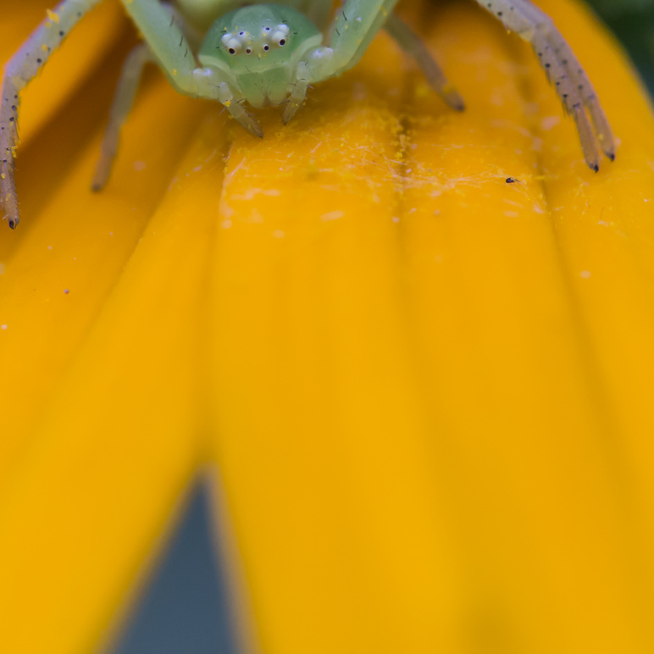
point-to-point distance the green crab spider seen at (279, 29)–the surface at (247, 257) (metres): 0.008
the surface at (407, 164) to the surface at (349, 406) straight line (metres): 0.007
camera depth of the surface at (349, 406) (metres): 0.031
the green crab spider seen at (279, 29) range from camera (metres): 0.039
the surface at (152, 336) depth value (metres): 0.033
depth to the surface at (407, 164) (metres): 0.036
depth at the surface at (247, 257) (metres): 0.033
